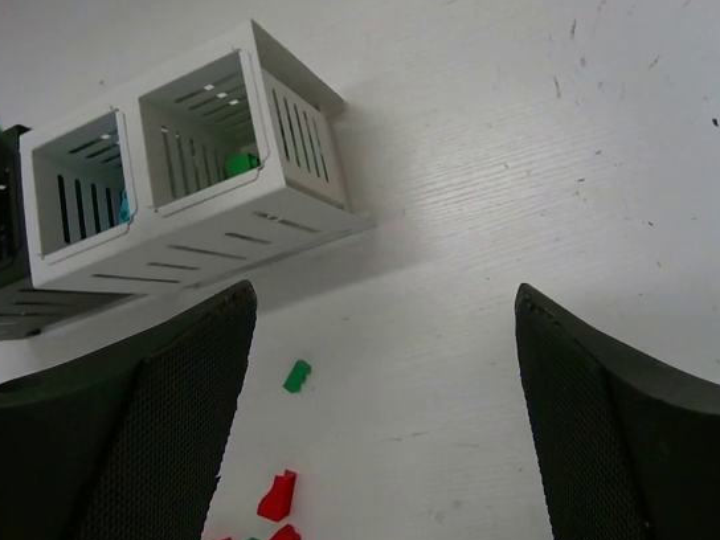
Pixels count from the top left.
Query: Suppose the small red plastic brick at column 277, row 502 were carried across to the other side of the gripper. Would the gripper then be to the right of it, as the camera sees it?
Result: no
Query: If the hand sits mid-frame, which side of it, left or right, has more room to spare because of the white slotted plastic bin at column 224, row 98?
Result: right
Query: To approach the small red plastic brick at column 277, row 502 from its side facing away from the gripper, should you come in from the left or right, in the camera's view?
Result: left
